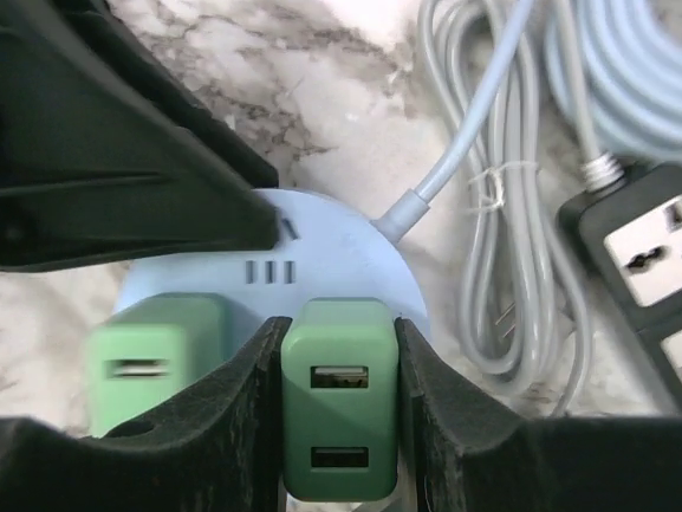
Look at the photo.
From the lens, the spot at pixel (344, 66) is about 10.2 in away.
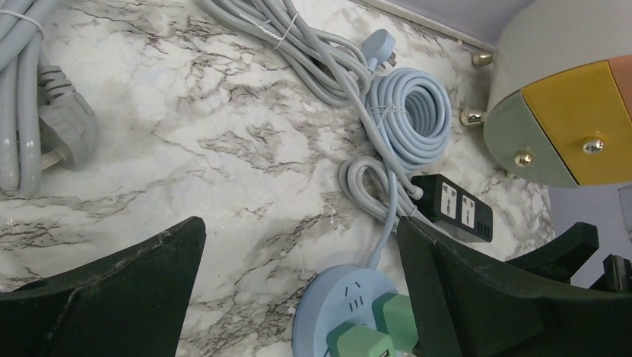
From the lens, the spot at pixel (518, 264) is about 9.3 in away.
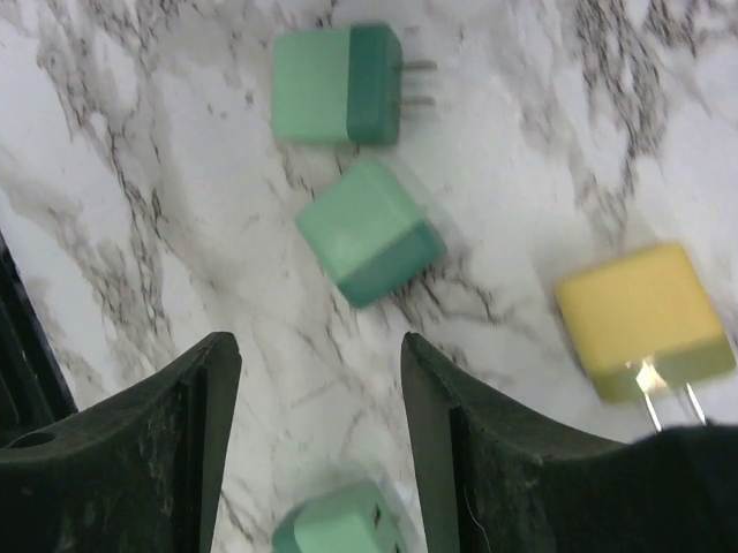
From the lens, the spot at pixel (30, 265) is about 10.4 in away.
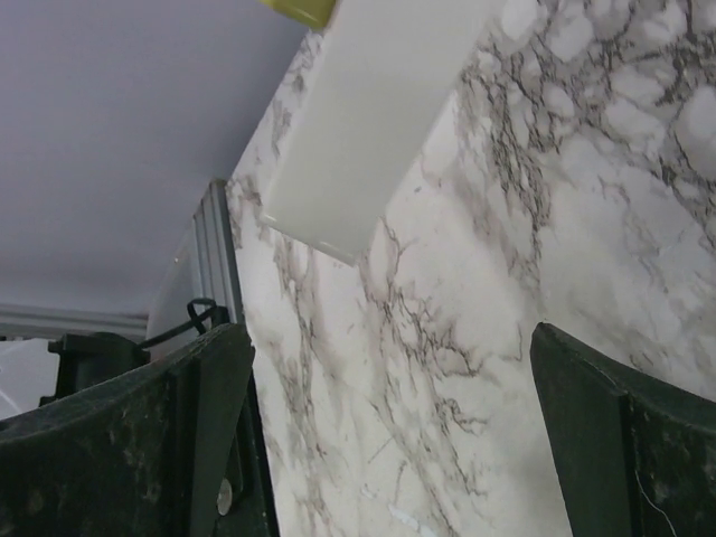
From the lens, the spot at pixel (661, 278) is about 6.7 in away.
